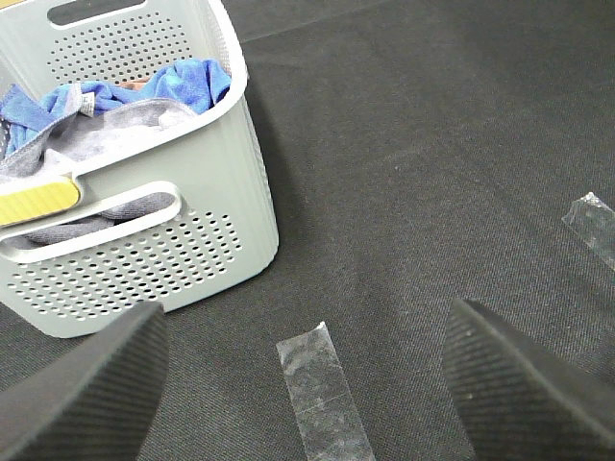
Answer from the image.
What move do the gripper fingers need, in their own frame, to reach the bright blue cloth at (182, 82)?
Left 126 mm / up 19 mm / forward 424 mm.
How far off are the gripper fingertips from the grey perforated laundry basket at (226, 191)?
243 mm.
